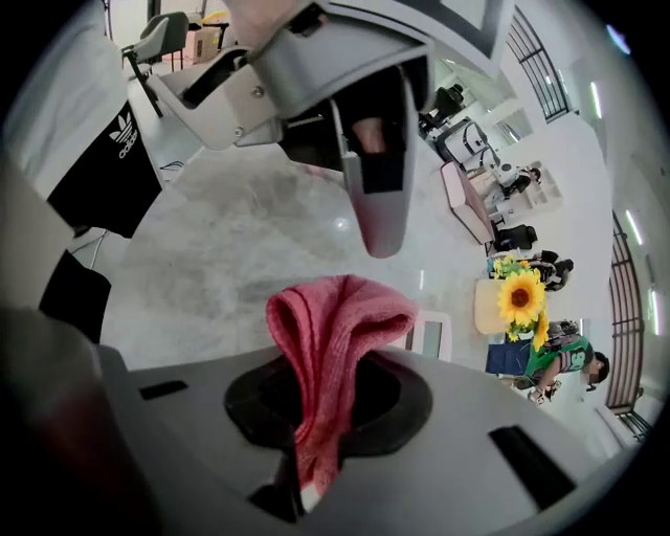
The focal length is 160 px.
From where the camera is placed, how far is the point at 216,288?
9.9cm

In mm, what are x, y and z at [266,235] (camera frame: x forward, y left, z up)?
(124, 55, 22)

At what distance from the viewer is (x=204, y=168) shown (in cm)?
10.9

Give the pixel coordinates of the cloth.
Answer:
[332, 335]

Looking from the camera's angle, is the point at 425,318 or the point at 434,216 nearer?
the point at 425,318

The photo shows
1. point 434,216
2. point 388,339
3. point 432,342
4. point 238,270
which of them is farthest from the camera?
point 434,216

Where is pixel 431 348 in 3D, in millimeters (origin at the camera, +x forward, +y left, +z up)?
(131, -97, -86)

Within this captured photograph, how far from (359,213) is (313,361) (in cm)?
7.7

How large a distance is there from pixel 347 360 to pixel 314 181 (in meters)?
0.161

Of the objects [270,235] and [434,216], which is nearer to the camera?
[270,235]

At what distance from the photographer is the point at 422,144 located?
0.350 m

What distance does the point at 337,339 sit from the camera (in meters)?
0.072

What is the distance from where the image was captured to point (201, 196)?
0.343 ft

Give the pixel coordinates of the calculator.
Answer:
[429,335]

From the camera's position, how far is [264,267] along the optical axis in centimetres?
11.8

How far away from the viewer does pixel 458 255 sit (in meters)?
0.278

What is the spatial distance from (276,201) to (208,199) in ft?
0.194

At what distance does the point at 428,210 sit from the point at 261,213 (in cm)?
27.2

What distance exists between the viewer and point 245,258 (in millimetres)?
113
